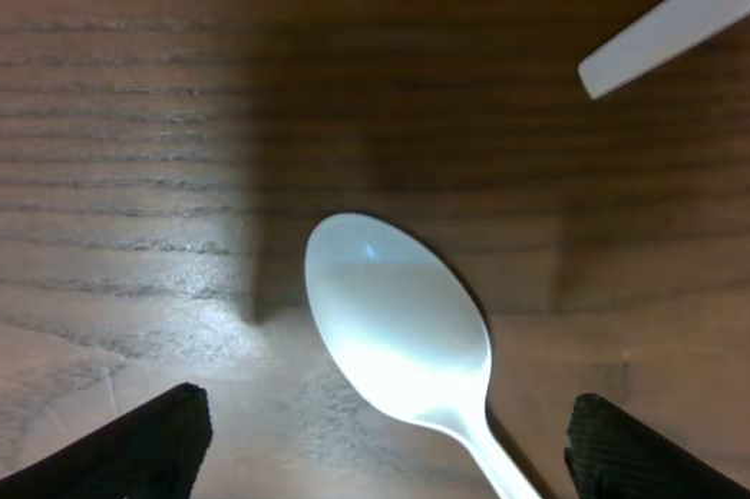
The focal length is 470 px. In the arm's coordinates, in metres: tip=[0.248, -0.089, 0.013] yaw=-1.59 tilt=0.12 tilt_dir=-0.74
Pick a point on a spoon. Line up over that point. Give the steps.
Spoon: at (400, 327)
Going straight down, the gripper lands at: (377, 359)
Offset right in the picture ≈ 0.006 m
Offset up in the picture ≈ 0.009 m
Picture right, in the arm's axes = (cos(yaw), sin(yaw)) = (cos(-1.59), sin(-1.59)) = (-0.019, -1.000)
Picture up, in the arm's axes = (-sin(yaw), cos(yaw)) = (1.000, -0.019)
Move = offset right * picture right + offset up * picture up = 0.006 * (-0.019, -1.000) + 0.009 * (1.000, -0.019) = (0.009, -0.006) m
Goal = tip + move = (0.248, -0.089) + (0.009, -0.006) = (0.257, -0.095) m
Distance to move = sqrt(0.009^2 + (-0.006)^2) = 0.011 m
Lined up before moving (within 0.02 m)? 0.011 < 0.02, so yes
